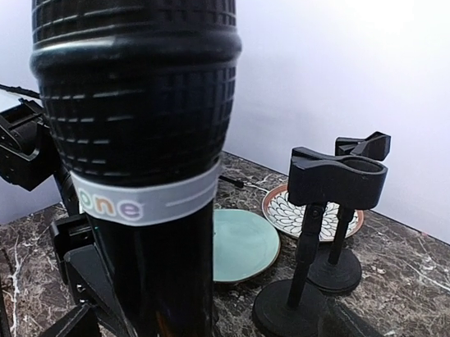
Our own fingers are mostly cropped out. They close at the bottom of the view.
In the wrist view, how should the gripper be shifted to sit in line with the microphone at (133, 61)? Give it in cm.
Answer: 1.6cm left, 8.6cm up.
Left/right offset of the pale green plate at (246, 243) with respect to the end effector? Give it in cm.
Answer: 6.5cm right.
Estimate depth: the microphone at (133, 61). Give it in cm.
Answer: ~5.2cm.
fingertips to the pale green plate at (246, 243), forward component along the gripper's pointing direction only? Give it in cm.
Answer: ~32.9cm.
